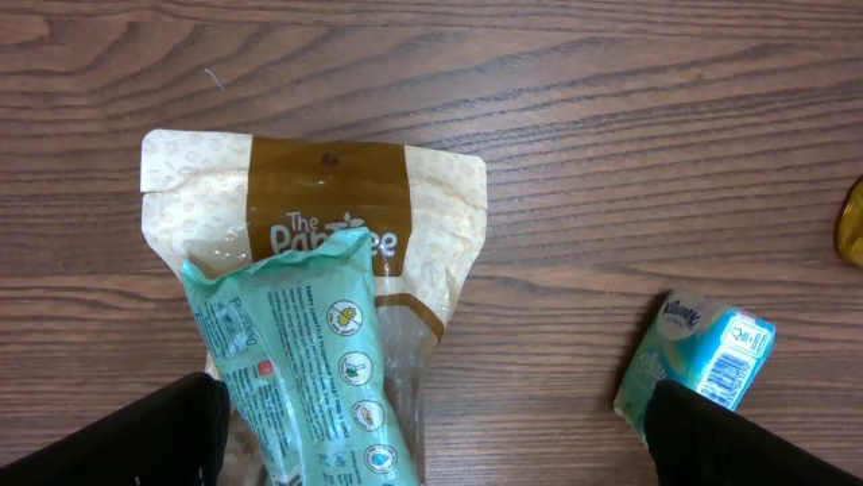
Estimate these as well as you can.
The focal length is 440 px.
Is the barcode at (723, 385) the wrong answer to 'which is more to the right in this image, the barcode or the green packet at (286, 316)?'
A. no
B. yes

A

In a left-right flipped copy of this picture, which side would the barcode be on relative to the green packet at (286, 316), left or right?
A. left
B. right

A

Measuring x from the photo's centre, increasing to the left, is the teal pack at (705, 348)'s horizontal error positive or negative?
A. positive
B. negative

B

